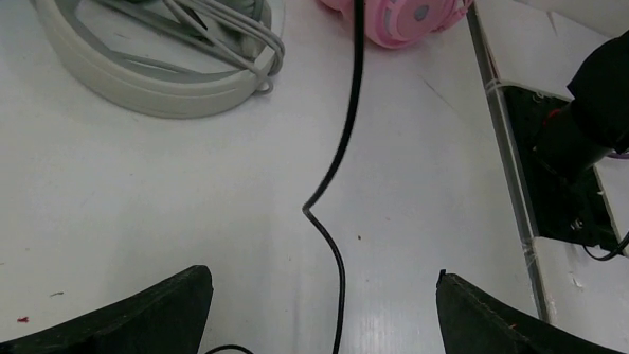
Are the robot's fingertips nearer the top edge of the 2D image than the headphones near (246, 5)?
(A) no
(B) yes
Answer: A
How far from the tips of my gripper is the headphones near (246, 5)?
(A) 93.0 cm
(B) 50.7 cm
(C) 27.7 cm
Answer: C
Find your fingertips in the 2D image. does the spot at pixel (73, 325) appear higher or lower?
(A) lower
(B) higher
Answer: A
